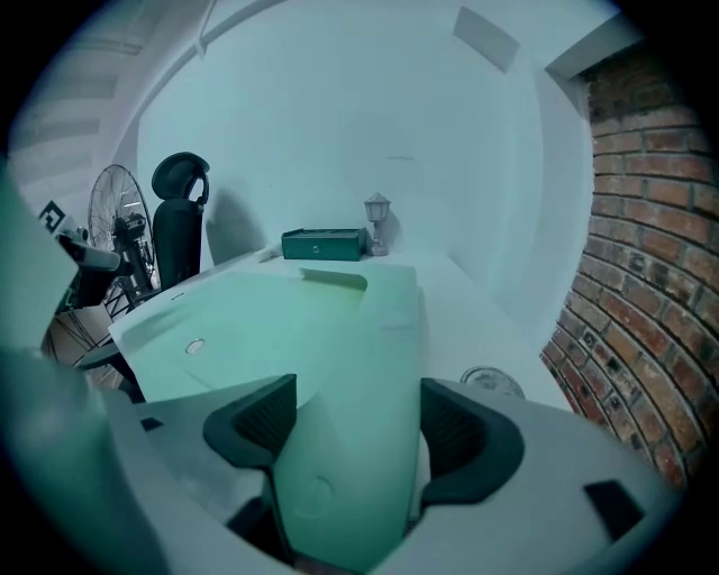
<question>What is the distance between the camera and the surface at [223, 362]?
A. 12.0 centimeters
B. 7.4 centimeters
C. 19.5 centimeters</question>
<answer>A.</answer>
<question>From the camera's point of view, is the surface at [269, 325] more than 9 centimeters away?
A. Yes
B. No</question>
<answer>A.</answer>
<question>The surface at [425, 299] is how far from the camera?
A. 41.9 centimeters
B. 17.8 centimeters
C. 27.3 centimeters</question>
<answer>C.</answer>
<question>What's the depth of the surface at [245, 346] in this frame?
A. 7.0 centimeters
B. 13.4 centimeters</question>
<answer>B.</answer>
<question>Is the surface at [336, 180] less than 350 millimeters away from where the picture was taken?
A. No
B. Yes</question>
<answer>A.</answer>
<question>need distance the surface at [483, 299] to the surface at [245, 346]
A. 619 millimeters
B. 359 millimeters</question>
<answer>B.</answer>
